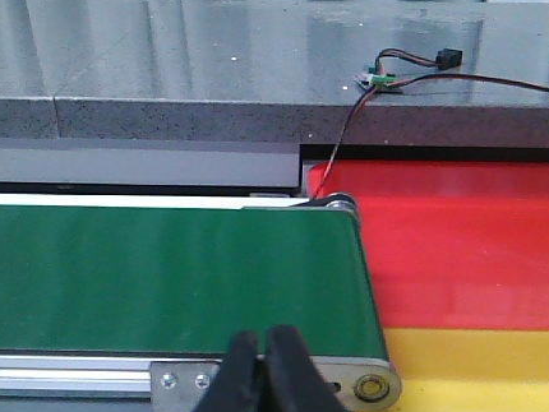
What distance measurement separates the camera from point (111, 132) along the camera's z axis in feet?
1.883

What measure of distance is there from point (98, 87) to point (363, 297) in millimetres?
373

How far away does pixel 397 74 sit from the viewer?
2.033ft

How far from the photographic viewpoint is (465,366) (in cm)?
37.3

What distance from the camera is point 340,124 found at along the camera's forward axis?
564 mm

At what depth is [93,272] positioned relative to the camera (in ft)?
1.163

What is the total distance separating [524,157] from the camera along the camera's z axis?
1.927ft

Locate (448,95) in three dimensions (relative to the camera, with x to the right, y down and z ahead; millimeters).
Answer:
(159, -101, 576)

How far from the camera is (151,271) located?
357mm

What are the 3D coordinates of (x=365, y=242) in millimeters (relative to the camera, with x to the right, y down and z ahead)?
(76, 31, 522)

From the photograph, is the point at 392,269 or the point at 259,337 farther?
the point at 392,269

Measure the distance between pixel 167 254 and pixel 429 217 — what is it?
27.9 cm

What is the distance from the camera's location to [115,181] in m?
0.614

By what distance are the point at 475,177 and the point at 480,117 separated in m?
0.060

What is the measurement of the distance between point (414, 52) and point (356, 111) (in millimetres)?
234

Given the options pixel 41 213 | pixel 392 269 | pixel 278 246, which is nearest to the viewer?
pixel 278 246

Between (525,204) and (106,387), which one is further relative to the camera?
(525,204)

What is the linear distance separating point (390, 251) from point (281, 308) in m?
0.205

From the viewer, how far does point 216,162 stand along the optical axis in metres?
0.600

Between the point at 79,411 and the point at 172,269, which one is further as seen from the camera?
the point at 172,269

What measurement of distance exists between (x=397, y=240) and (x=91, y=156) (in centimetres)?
29.9

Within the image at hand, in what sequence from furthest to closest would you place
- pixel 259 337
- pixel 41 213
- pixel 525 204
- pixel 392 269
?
1. pixel 525 204
2. pixel 392 269
3. pixel 41 213
4. pixel 259 337

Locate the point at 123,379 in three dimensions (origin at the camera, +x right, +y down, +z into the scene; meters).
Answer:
(-0.072, 0.082, 0.295)
